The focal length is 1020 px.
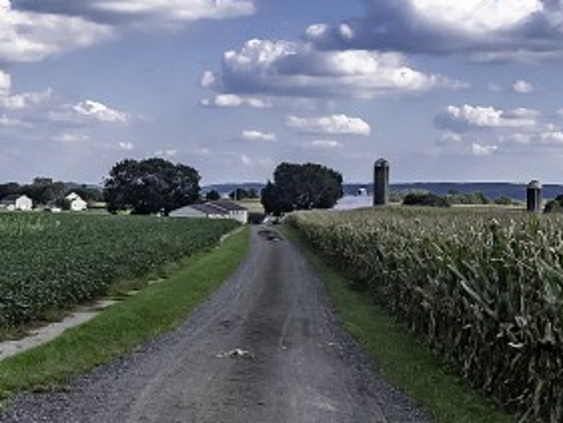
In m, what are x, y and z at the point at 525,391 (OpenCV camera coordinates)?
(3.32, 2.46, 14.02)

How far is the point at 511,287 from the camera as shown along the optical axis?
1492 cm

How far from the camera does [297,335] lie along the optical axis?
70.6ft

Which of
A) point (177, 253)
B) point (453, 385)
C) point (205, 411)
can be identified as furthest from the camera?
point (177, 253)

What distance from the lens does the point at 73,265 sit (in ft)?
103

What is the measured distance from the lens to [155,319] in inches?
944

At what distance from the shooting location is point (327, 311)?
2759cm

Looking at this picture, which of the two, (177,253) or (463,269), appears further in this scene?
(177,253)

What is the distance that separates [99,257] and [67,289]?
34.3 feet

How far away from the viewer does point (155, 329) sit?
22.0 m

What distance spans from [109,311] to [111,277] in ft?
30.4

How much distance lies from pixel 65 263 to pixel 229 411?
19.8 metres

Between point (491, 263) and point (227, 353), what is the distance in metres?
5.03

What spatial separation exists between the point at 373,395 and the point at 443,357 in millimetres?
4754

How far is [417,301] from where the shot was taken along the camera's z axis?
23152 mm

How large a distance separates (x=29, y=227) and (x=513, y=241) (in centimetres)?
5052

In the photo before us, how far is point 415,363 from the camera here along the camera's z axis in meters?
18.3

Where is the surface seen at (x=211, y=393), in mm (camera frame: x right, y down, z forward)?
(-972, 2513, 13924)

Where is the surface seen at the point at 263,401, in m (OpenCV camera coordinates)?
(-0.25, 2.55, 13.57)

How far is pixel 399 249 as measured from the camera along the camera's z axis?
27.0m

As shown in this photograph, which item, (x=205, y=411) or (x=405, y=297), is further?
(x=405, y=297)

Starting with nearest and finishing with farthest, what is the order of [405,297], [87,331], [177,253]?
[87,331] < [405,297] < [177,253]
